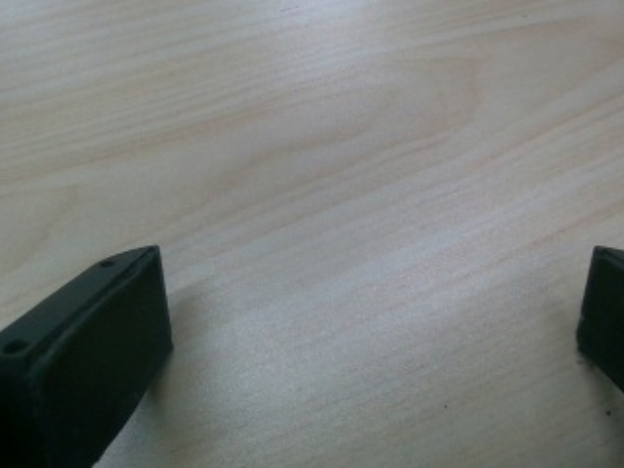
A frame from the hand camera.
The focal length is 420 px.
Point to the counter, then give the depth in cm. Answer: (307,147), 12.6cm
